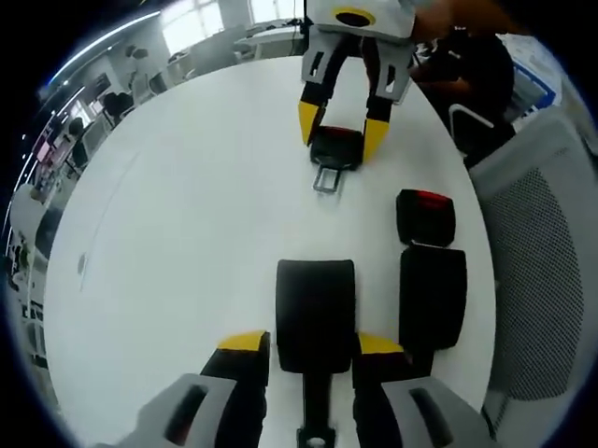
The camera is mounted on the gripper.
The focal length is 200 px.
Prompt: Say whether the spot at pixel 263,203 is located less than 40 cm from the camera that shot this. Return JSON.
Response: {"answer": true}

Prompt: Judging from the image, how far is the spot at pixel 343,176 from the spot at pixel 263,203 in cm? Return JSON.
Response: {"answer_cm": 8.0}

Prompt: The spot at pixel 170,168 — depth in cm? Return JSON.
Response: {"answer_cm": 21.0}

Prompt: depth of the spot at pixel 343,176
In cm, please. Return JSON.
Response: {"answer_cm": 18.2}

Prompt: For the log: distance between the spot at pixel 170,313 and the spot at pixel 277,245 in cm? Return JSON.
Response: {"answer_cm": 11.8}

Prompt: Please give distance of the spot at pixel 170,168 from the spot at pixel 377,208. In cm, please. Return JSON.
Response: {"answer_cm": 26.0}

